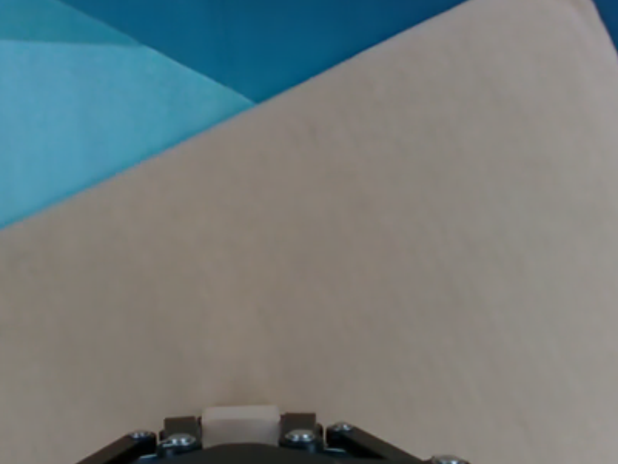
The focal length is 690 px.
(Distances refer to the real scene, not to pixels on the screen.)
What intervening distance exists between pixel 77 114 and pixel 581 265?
23.0 cm

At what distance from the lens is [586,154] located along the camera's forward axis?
32.2 centimetres

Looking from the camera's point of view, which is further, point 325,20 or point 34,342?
point 325,20

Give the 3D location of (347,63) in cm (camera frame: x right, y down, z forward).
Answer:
(1.7, -7.4, 31.4)

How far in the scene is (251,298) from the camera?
0.299m

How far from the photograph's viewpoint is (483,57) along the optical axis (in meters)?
0.321

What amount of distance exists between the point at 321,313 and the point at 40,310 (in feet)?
0.395

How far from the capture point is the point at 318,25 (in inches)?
12.49

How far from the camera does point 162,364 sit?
0.957ft

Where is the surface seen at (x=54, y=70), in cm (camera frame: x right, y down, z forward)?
(-11.2, -7.2, 30.1)

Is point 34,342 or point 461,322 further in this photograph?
point 461,322

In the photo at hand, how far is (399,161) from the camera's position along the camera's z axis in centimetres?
31.2

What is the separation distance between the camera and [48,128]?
0.299 meters

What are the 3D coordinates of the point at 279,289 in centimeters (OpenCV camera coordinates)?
(-1.3, 2.5, 30.1)

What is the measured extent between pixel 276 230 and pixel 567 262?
0.128m

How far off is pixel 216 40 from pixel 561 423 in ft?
0.736

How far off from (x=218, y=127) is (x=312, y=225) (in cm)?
6.0

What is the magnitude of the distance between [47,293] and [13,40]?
113 mm

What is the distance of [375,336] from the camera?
30.3 cm

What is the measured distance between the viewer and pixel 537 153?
12.56 inches

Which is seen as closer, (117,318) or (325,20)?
(117,318)
